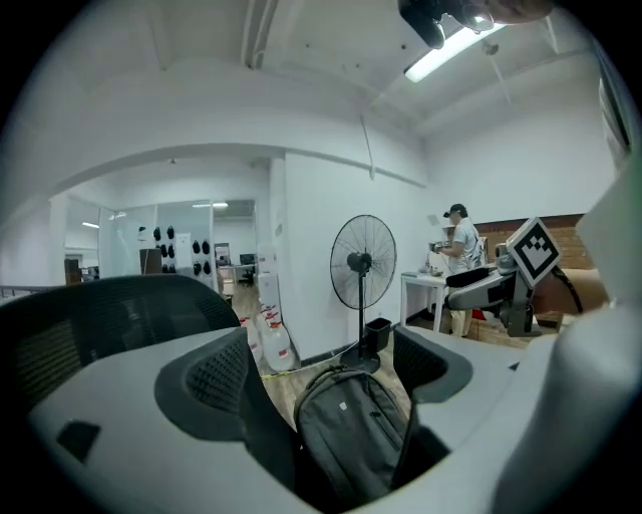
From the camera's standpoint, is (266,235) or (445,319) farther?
(266,235)

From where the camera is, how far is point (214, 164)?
2456 millimetres

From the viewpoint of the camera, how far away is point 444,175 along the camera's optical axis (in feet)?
6.34

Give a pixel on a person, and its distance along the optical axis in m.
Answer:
(463, 242), 1.170 m

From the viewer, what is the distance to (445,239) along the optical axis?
2.24 metres

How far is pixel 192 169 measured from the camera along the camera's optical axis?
2.26 metres

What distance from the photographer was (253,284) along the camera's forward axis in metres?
5.40

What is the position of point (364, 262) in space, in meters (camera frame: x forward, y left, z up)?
(1.218, -0.336, -0.060)

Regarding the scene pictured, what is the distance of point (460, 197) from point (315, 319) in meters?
2.70

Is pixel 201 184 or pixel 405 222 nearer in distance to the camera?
pixel 405 222

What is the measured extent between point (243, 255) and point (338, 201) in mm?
5254

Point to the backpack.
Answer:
(351,433)

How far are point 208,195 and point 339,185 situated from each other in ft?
8.84

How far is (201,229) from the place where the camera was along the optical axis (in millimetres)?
2445

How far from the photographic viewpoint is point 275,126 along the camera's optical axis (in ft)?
3.80

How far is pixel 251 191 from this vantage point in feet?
9.28

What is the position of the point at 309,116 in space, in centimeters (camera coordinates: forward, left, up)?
(129.6, 15.3, 149.0)

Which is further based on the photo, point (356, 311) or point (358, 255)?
point (356, 311)

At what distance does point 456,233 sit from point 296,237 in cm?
156.8
